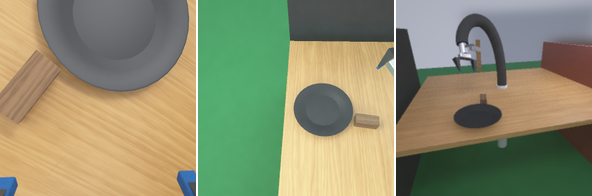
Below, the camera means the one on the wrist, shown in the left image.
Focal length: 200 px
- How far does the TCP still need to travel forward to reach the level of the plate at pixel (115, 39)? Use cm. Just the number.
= 25.8
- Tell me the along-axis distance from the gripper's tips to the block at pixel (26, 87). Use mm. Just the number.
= 157
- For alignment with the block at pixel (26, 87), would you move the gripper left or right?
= left
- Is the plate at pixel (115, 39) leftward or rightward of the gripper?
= right
